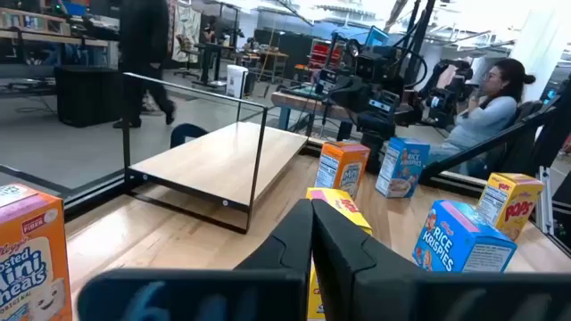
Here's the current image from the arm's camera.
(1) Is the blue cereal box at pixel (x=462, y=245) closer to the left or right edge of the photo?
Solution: right
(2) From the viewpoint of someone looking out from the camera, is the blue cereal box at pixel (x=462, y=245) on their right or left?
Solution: right
